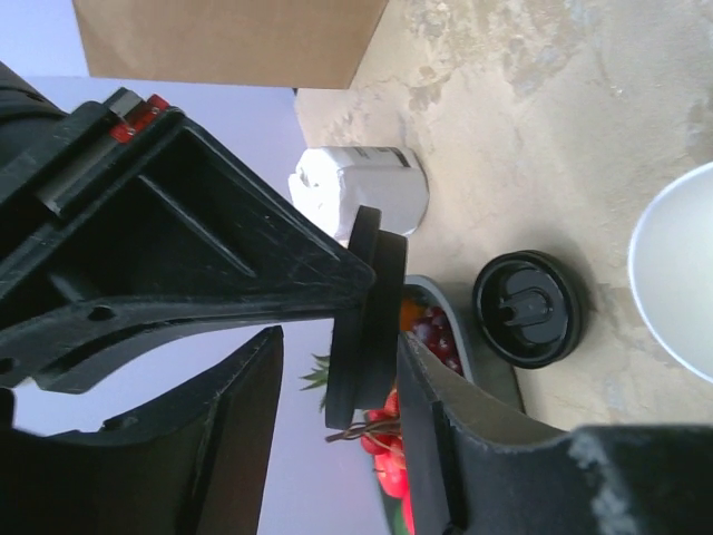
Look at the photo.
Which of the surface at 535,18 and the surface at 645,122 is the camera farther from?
the surface at 535,18
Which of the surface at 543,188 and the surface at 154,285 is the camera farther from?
the surface at 543,188
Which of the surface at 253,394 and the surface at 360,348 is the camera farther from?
the surface at 360,348
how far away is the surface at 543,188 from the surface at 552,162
21 millimeters
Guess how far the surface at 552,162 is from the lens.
326 millimeters
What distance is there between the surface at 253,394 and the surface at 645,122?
280 millimeters
